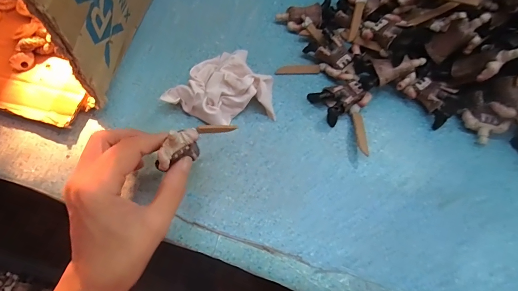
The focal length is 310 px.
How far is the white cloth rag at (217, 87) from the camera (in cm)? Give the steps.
Opposite edges: (160, 97), (272, 87)
Physical size ~ 10.7 cm
Size in the image = sqrt((272 - 160)**2 + (97 - 87)**2) = 112 px
Distance from the camera = focal length * physical size / size in the image = 310 * 10.7 / 112 = 29.6 cm
